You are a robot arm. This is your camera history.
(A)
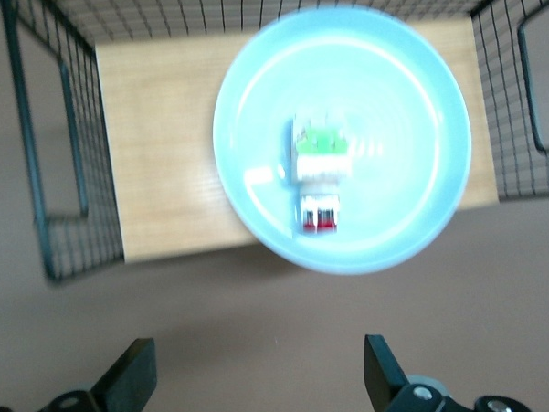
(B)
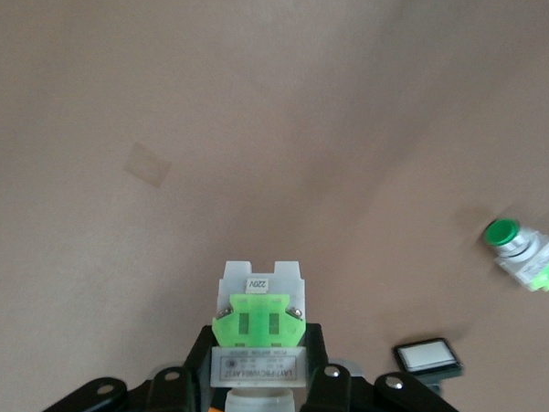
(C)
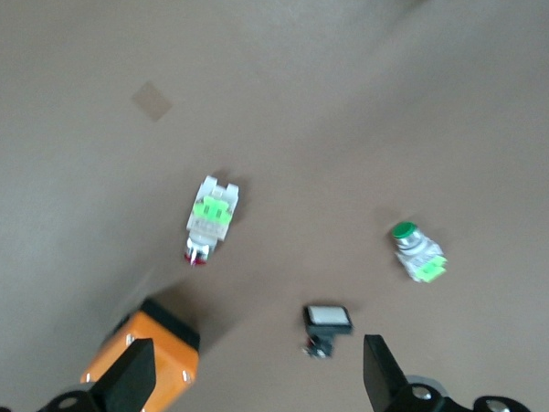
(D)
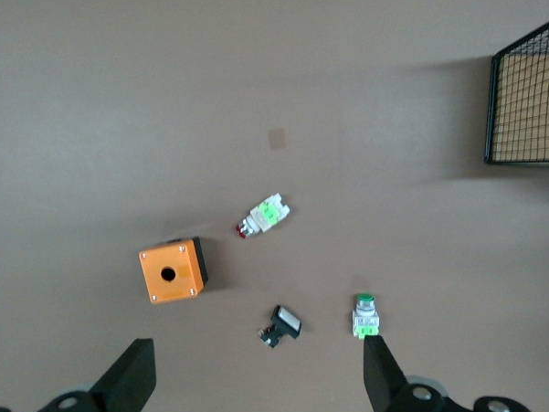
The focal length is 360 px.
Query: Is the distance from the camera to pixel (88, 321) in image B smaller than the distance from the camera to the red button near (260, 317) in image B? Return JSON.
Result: {"result": false}
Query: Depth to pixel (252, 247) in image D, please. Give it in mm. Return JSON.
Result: {"result_mm": 559}
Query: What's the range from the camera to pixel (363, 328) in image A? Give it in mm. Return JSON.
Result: {"result_mm": 429}
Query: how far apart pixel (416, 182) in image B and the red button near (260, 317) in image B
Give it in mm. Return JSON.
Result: {"result_mm": 183}
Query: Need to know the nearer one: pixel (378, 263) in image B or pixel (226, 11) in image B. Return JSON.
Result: {"result": "pixel (226, 11) in image B"}
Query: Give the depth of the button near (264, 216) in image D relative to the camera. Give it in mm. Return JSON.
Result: {"result_mm": 529}
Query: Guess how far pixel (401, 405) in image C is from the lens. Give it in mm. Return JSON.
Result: {"result_mm": 98}
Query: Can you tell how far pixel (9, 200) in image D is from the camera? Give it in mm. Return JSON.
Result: {"result_mm": 577}
